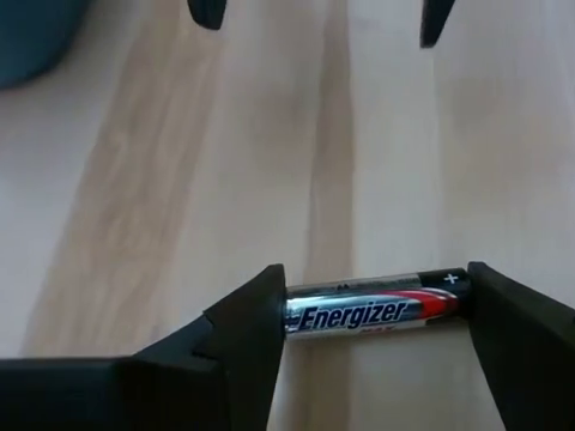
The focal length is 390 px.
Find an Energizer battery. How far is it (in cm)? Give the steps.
Position in the image: (417, 299)
Edge pixels: (374, 278), (380, 331)
Apparent size = √((380 - 374)² + (331 - 278)²) = 53 px
Actual size ≈ 1.3 cm
Depth = focal length · actual size / apparent size = 390 · 1.3 / 53 = 9.6 cm
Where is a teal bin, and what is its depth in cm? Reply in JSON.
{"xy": [12, 35], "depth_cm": 15.1}
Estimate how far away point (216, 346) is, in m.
0.063
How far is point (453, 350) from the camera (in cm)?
10.0
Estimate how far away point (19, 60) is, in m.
0.157
